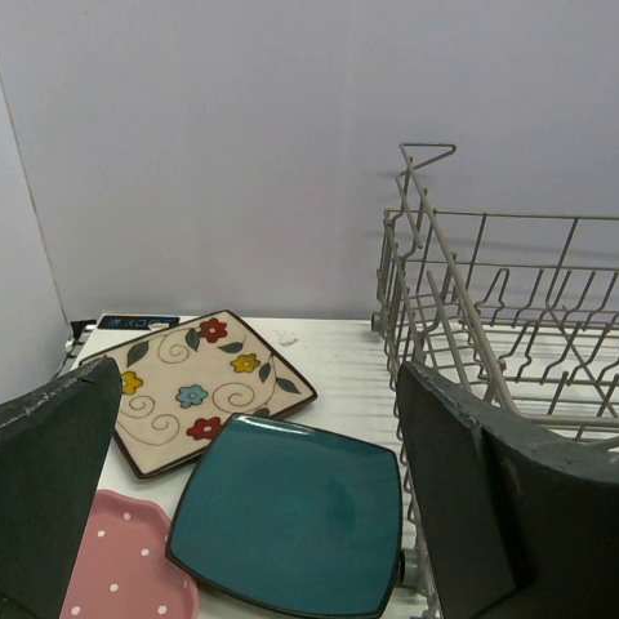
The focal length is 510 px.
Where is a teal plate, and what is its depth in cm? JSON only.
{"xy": [288, 521], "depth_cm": 42.8}
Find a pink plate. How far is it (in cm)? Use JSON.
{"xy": [124, 579], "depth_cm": 39.4}
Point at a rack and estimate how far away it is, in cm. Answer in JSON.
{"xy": [560, 316], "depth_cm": 68.0}
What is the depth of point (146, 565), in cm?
40.3
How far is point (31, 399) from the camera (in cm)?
10.8
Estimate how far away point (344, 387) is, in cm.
59.3
